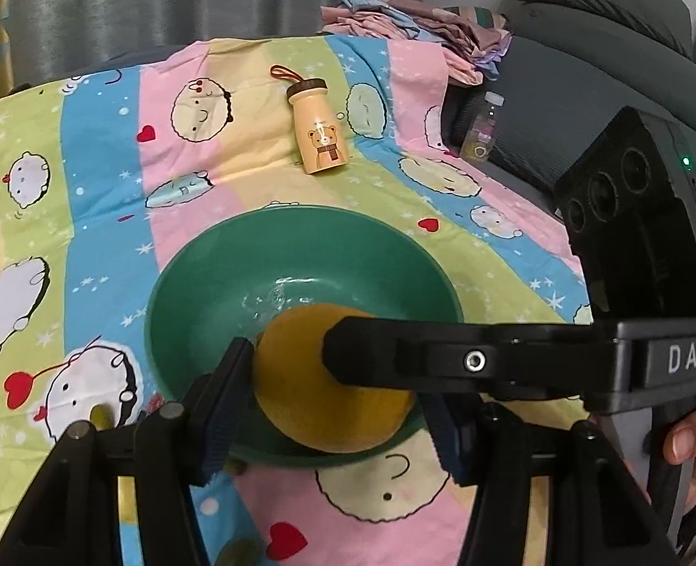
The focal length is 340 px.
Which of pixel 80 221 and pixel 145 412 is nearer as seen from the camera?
pixel 145 412

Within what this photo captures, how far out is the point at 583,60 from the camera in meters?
0.53

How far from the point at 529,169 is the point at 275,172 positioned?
520 mm

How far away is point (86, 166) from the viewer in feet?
1.10

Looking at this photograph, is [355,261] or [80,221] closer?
[355,261]

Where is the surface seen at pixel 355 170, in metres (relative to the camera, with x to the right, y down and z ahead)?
(0.012, -0.174, 0.506)

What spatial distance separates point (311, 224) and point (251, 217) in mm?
52

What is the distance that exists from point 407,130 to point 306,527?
2.179 feet

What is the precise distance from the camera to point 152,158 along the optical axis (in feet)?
1.25

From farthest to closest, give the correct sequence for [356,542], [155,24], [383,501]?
[155,24], [383,501], [356,542]

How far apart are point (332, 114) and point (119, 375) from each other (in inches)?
16.87

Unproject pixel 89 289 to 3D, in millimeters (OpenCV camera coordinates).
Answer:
(-273, 12, 281)

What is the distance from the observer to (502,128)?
2.009 ft

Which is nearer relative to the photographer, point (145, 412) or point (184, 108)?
point (145, 412)

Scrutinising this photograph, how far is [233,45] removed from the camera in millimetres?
384

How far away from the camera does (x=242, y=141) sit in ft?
1.47

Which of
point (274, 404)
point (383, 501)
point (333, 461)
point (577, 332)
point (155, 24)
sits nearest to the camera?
point (577, 332)

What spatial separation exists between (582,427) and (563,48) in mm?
913

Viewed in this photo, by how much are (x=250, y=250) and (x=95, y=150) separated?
11.88 inches

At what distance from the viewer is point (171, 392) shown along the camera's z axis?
0.16 meters

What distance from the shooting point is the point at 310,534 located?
0.17 meters

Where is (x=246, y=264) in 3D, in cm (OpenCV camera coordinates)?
(-8.6, -1.6, 27.8)

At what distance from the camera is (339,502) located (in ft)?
0.61
